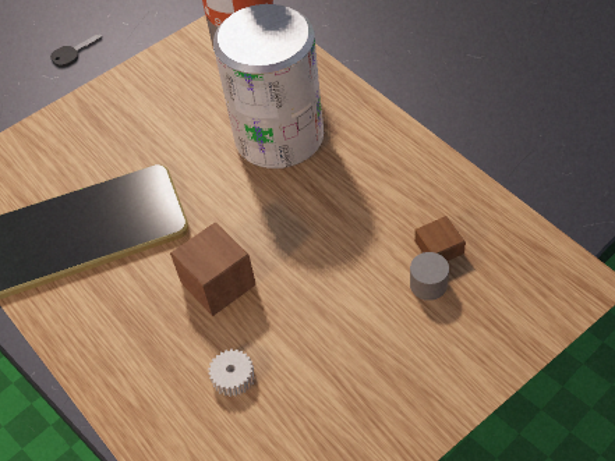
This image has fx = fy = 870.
- Can you tell if the can near [271, 84] is more than 40 cm away from the camera? Format: JSON
- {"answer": true}
- what is the distance from camera to pixel [265, 166] minus the distance to the cube near [214, 268]
(in cm) Format: JSON
- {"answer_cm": 10}
- Give me the range from the camera to the block near [439, 238]. (in cm) Format: JSON
- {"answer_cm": 63}
- does the camera sit more than 90 cm from the gear near [232, 372]
Format: JSON
- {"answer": false}
